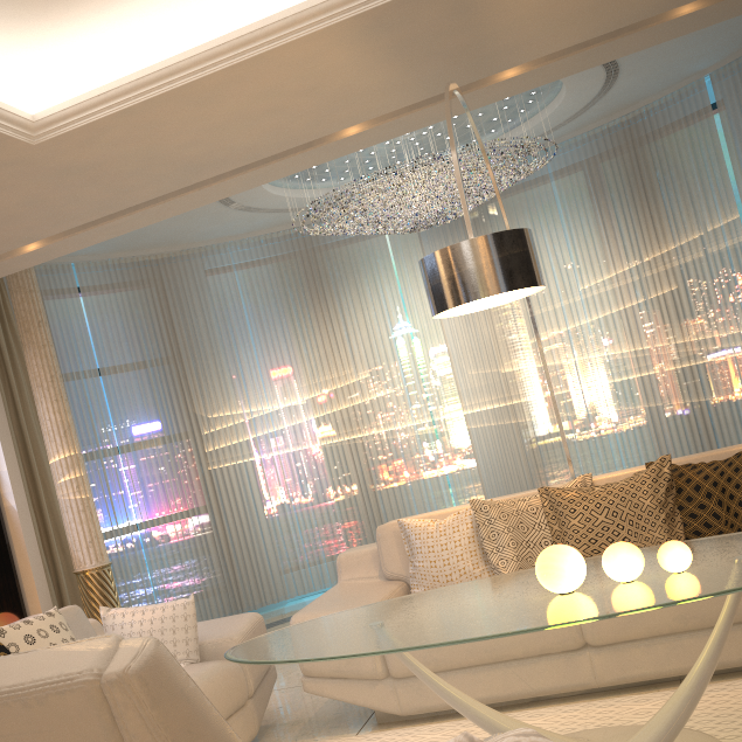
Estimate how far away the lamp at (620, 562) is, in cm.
297.2
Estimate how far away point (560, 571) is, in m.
2.962
